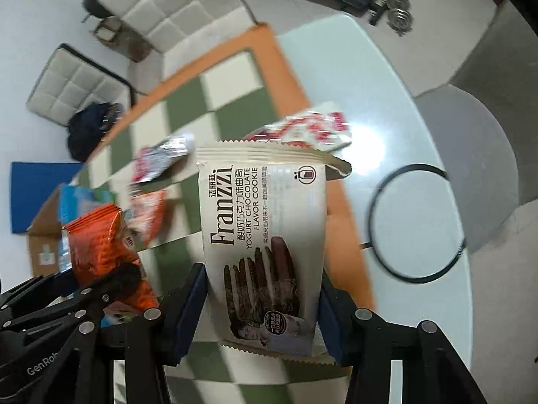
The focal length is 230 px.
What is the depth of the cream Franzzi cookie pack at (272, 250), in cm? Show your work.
Actual span ≈ 5.3 cm
Opposite edges: (203, 247), (324, 253)
Apparent span = sqrt((324 - 203)^2 + (253 - 247)^2) = 121 px
Distance = focal length * actual span / apparent span = 230 * 5.3 / 121 = 10.1 cm
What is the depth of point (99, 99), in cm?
81.8
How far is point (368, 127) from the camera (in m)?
0.216
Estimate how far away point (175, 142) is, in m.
0.303
